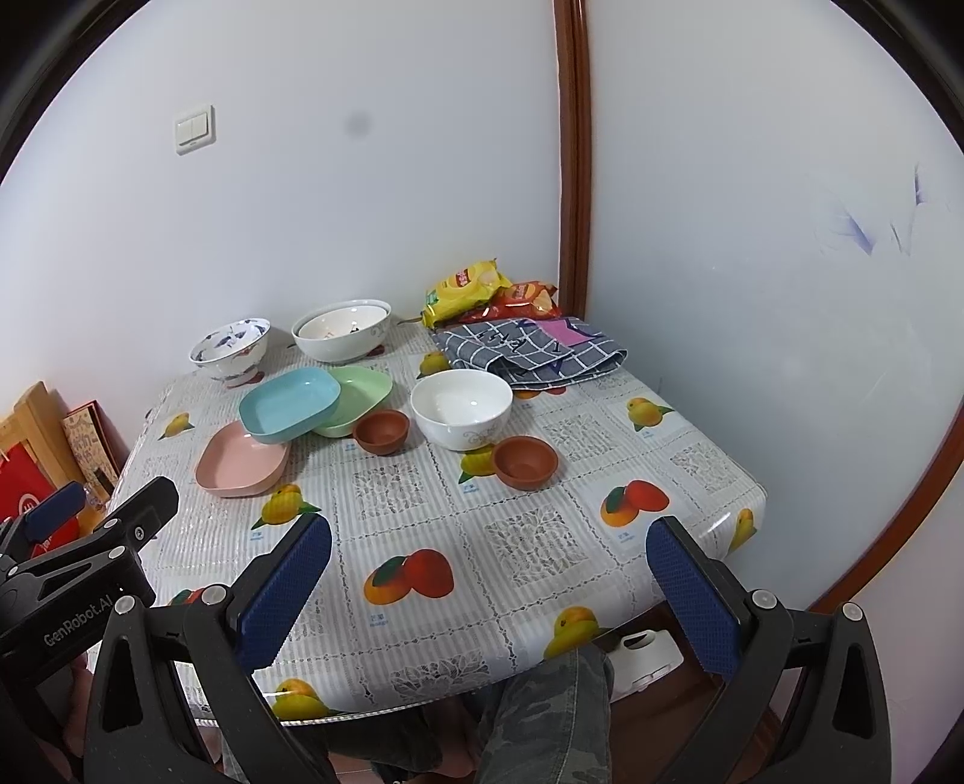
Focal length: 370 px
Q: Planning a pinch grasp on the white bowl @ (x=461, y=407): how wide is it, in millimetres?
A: It measures about 122 millimetres.
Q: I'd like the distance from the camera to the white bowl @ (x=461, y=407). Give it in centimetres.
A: Roughly 49 centimetres from the viewpoint.
